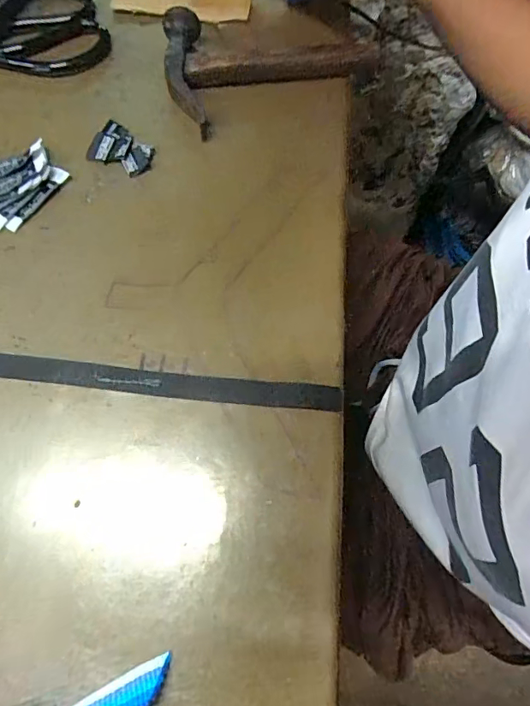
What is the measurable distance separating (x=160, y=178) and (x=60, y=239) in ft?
0.296

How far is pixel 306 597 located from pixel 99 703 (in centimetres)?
11.7

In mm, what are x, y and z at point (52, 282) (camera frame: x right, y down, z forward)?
(-152, -52, 339)

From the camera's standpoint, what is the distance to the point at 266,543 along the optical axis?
0.291 meters

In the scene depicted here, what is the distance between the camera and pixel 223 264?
355 mm

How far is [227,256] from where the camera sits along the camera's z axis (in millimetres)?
357

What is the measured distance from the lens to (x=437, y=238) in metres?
0.840

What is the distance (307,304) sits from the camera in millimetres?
349

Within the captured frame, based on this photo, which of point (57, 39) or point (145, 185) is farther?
point (57, 39)

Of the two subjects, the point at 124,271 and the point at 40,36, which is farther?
the point at 40,36

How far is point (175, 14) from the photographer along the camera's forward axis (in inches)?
15.60

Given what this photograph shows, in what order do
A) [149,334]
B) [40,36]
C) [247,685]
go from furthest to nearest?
[40,36] → [149,334] → [247,685]

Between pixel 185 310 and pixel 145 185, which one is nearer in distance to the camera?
pixel 185 310

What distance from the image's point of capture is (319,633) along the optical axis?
0.274 metres

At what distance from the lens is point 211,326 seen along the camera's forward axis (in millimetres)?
336

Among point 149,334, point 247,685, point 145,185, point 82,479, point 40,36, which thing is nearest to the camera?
point 247,685

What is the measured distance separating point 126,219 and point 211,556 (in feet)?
0.801

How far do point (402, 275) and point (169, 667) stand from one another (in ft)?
1.279

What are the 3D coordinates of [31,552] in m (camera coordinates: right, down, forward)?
(-0.136, 0.114, 0.285)

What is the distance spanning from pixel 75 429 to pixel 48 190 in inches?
7.34

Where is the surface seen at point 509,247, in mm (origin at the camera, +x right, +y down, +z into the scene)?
(134, -59, 262)

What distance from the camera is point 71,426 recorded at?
307mm

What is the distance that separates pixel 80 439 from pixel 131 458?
35 millimetres
